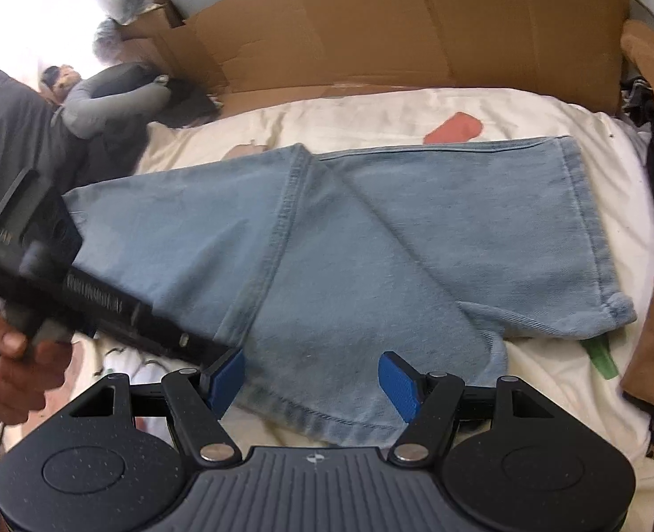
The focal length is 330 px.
Question: Checking: how far is point [377, 432] from my camera right now?
Answer: It's about 7.6 inches away.

Question: whether point [191, 410] is farther from the viewer than the cream bedsheet at [409, 111]
Answer yes or no.
Answer: No

Question: What is the depth value of the pale blue jeans at [365, 244]?
Answer: That's 10.9 inches.

Question: If you stretched a string from the cream bedsheet at [409, 111] straight to the cardboard at [409, 36], how long would it be?
Answer: Just about 4.9 inches.

Question: Say the depth of point [311, 196].
Answer: 13.0 inches, roughly.

